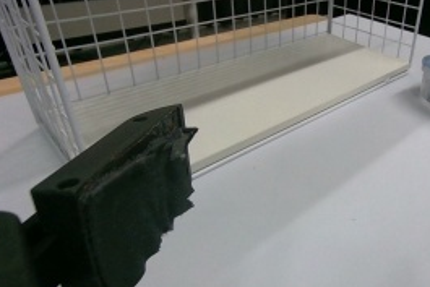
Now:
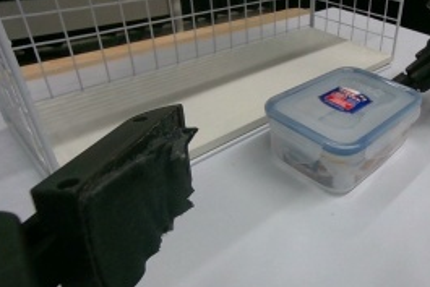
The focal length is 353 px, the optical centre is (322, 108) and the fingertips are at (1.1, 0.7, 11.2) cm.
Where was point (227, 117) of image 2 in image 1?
[248, 122]
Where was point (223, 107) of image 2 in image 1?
[243, 112]
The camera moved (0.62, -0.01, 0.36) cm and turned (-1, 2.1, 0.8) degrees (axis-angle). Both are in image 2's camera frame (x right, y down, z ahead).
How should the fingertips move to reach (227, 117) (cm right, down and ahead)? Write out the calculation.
Same point in image 1: (248, 122)
Lens distortion: small
Without the rotation = (248, 122) rotated by (1, -2.1, -0.8) degrees = (235, 117)
Parallax in x = 235 - 227 = 8 px, too small to triangulate
Depth: about 32.4 cm
Right of the camera = (x - centre x) * depth / focal length = (227 - 322) * 32.4 / 353 = -8.7 cm
Down from the camera = (y - centre y) * depth / focal length = (117 - 108) * 32.4 / 353 = 0.8 cm
From the fingertips = (right, down, depth) - fingertips = (-8.7, 0.8, 32.4) - (1.1, 0.7, 11.2) = (-9.8, 0.1, 21.2) cm
Between the fingers? no
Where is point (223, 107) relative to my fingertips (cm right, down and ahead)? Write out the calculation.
Same point in image 1: (243, 112)
Lens distortion: small
Without the rotation = (243, 112) rotated by (1, -2.1, -0.8) degrees = (229, 107)
Parallax in x = 229 - 223 = 6 px, too small to triangulate
Depth: about 33.8 cm
Right of the camera: about -9.6 cm
Down from the camera: about 0.0 cm
From the fingertips = (right, down, depth) - fingertips = (-9.6, 0.0, 33.8) - (1.1, 0.7, 11.2) = (-10.7, -0.7, 22.6) cm
Between the fingers? no
